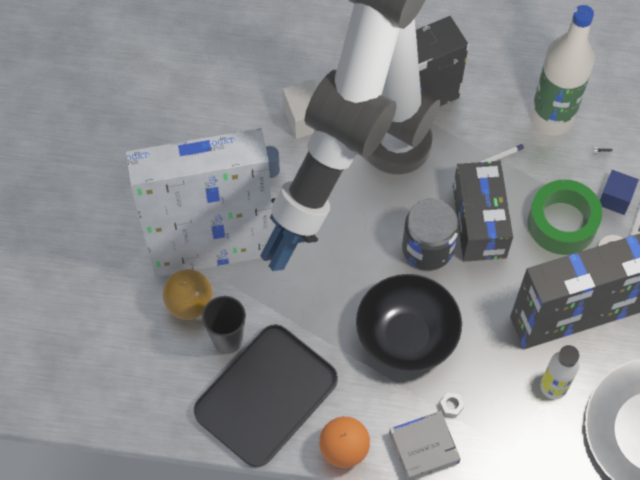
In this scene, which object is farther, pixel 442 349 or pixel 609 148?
pixel 609 148

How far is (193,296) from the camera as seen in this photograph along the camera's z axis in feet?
6.75

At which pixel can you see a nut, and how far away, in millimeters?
[452,398], 2049 millimeters

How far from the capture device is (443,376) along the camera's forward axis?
81.70 inches

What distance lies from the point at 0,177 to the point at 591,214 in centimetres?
97.3

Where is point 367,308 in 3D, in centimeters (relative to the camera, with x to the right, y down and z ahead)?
(7.4, 10.7, 209.0)

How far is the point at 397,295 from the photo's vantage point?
211.4 cm

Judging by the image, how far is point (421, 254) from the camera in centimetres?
209.9

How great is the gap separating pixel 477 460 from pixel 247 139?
597 millimetres

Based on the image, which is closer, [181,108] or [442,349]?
[442,349]

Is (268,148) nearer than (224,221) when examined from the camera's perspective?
No

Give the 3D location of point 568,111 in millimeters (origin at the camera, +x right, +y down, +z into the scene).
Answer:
(408, -211, 2194)

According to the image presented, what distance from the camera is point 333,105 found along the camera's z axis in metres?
1.76

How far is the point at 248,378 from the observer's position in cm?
207.0

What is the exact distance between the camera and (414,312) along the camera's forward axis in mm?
2116

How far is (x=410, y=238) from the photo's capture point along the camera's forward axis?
208.4cm

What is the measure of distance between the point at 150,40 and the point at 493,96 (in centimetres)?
60.6

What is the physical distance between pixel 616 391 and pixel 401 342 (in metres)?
0.34
